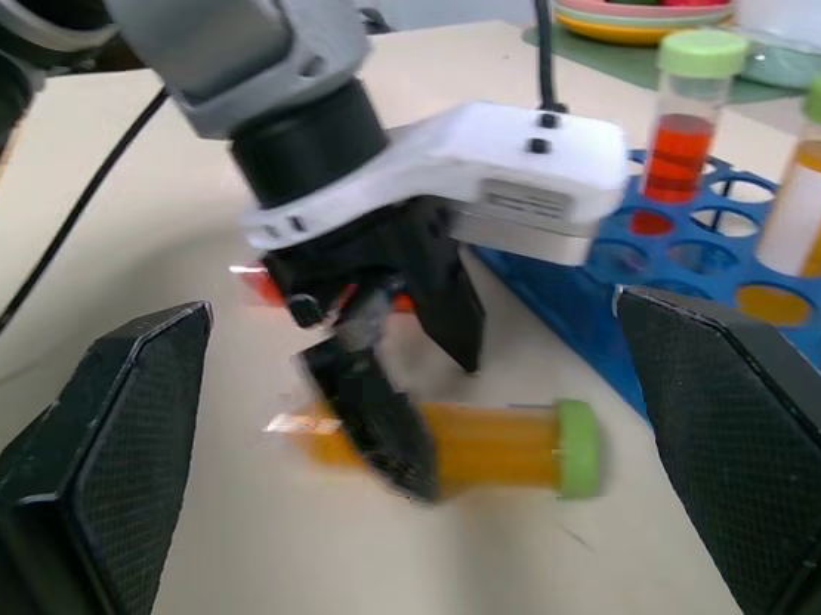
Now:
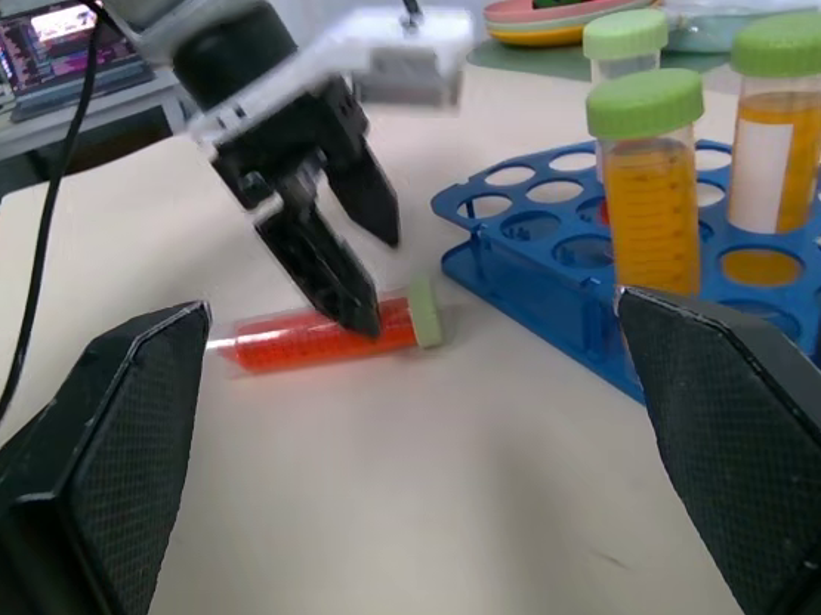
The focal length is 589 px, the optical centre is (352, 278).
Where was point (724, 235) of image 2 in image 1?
[746, 268]
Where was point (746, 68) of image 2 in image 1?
[817, 115]
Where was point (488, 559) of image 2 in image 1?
[464, 516]
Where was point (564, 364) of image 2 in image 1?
[566, 357]
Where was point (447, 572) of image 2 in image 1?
[424, 520]
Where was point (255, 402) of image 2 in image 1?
[267, 332]
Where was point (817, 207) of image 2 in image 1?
out of view
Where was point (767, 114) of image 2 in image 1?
out of view
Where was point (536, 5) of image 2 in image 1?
out of view
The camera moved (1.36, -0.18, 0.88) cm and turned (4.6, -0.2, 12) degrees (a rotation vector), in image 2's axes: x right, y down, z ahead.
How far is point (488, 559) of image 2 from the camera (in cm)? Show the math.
In image 1: (464, 516)
Lens distortion: small
Without the rotation = (464, 516) rotated by (-4.6, 0.2, -12) degrees = (524, 543)
Shift in x = 524 - 488 = 36 px
Pixels from centre = 524 - 352 = 172 px
Depth = (focal length · move right - pixels from centre · move ahead) / shift = (589 · 1.36 - 172 · 0.88) / 36 = (801.04 - 151.36) / 36 = 649.68 / 36 = 18.0 cm
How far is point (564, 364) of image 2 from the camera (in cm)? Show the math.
In image 1: (566, 357)
Lens distortion: small
Without the rotation = (566, 357) rotated by (-4.6, 0.2, -12) degrees = (588, 358)
Shift in x = 588 - 564 = 24 px
Pixels from centre = 588 - 352 = 236 px
Depth = (focal length · move right - pixels from centre · move ahead) / shift = (589 · 1.36 - 236 · 0.88) / 24 = (801.04 - 207.68) / 24 = 593.36 / 24 = 24.7 cm
